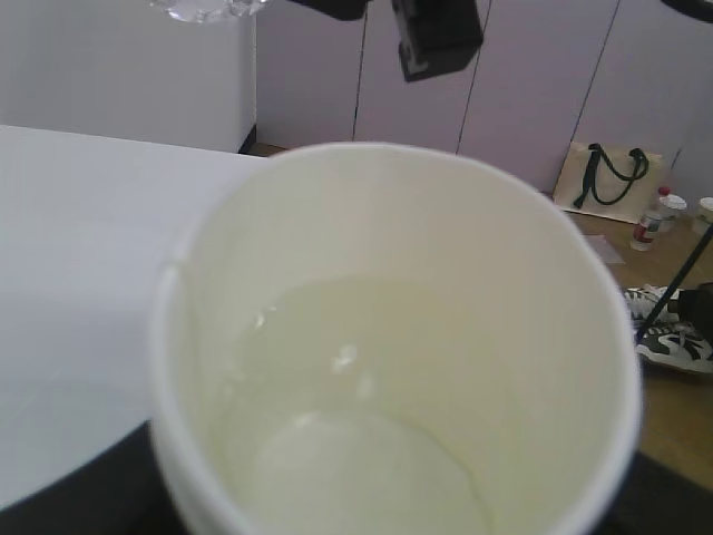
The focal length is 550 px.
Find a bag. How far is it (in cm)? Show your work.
Location: (613, 183)
Opposite edges: (562, 172), (656, 189)
Apparent span = sqrt((656 - 562)^2 + (189 - 172)^2) = 96 px
Real span ≈ 36.1 cm
Distance = focal length * real span / apparent span = 550 * 36.1 / 96 = 206.8 cm
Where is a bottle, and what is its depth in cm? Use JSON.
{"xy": [647, 227], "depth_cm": 210.2}
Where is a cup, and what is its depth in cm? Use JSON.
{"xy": [706, 211], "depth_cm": 211.3}
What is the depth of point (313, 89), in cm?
211.2
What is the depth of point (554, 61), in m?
1.957
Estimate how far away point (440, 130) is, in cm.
214.0
